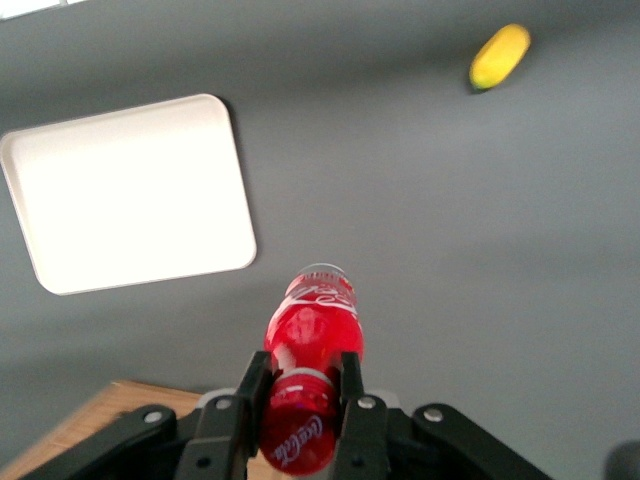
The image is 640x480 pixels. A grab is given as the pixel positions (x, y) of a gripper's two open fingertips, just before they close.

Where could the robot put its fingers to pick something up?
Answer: [[477, 41], [515, 75]]

